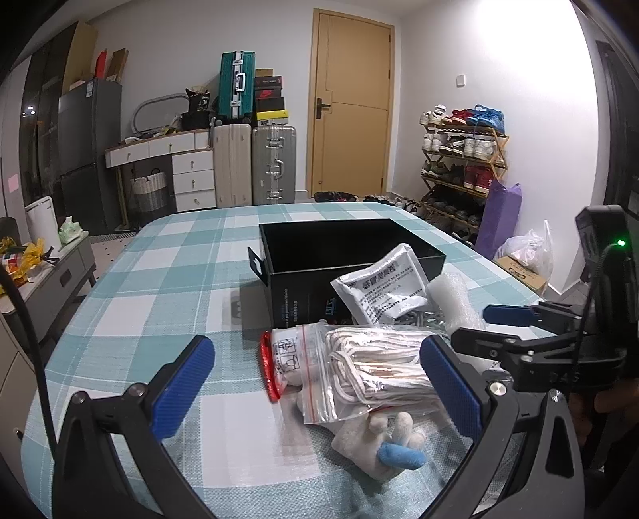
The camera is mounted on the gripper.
- depth to the teal checked tablecloth at <159, 279>: 29.4 cm
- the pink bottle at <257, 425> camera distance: can't see any pink bottle
- open black box (x, y): <347, 255>
- white drawer desk in view: yes
